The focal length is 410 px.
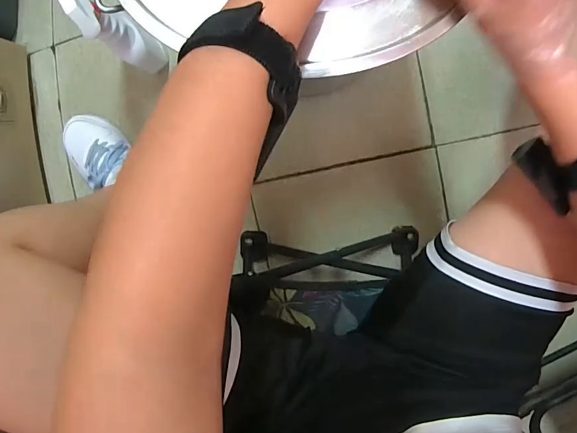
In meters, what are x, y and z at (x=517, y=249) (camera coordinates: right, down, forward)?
(0.206, 0.035, 0.333)

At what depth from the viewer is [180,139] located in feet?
0.518

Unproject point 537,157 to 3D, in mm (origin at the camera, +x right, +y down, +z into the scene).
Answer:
(199, -44, 284)

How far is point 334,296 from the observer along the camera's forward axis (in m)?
0.454

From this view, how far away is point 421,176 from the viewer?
2.045ft

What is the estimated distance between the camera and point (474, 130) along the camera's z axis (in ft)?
2.012

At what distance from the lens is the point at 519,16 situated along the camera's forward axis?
216 mm

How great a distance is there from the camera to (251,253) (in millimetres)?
641

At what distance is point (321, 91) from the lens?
0.598 meters

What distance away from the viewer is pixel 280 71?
0.193 m

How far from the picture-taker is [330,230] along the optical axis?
2.087ft

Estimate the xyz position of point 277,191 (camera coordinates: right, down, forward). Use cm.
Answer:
(-1.6, -3.8, 63.3)
